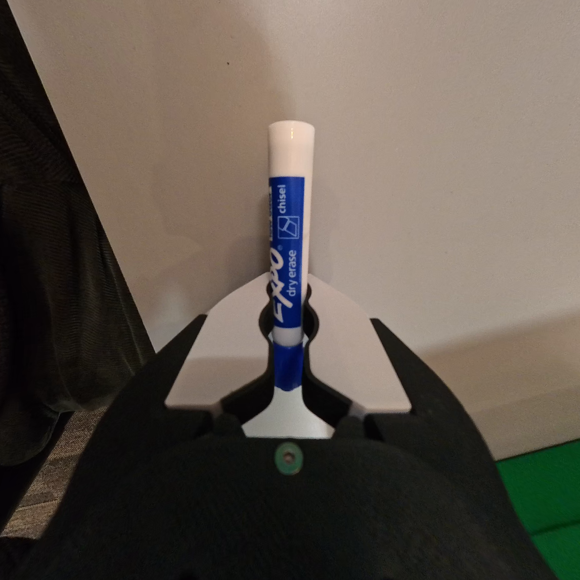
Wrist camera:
Operator: If you stretched a string from the spot at (514, 341) straight to the blue marker near (290, 219), how long would it be?
A) 52 mm
B) 195 mm
C) 101 mm
Robot: B) 195 mm
Operator: Am I right that the spot at (314, 416) is closer to the camera than the blue marker near (290, 219), or not?
A) Yes
B) No
Robot: B) No
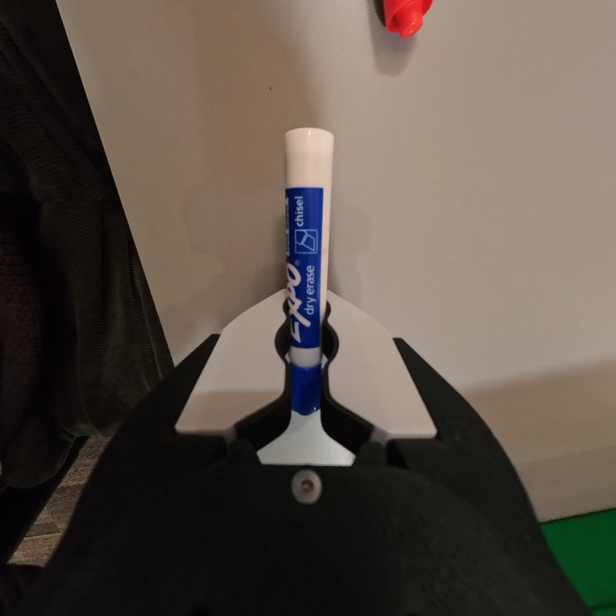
Operator: If you stretched a string from the spot at (249, 165) straight to the spot at (118, 198), how long would it be?
A) 351 mm
B) 554 mm
C) 140 mm
D) 222 mm
Robot: C) 140 mm
Operator: Am I right that the blue marker near (305, 253) is closer to the camera than the spot at (610, 241), or not?
A) No
B) Yes
Robot: B) Yes
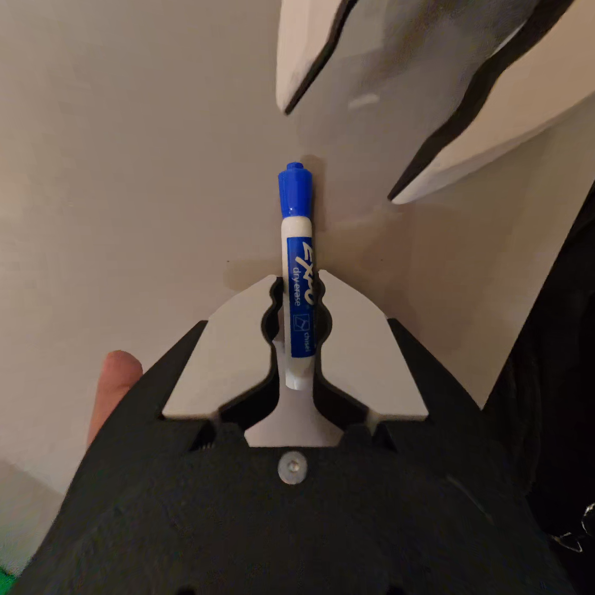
Operator: If you stretched a string from the grey table near (129, 161) straight to the blue marker near (295, 225), how long would it be?
A) 186 mm
B) 117 mm
Robot: B) 117 mm
Operator: Am I right that the grey table near (129, 161) is closer to the camera than the spot at (401, 95), or not?
A) No
B) Yes
Robot: A) No
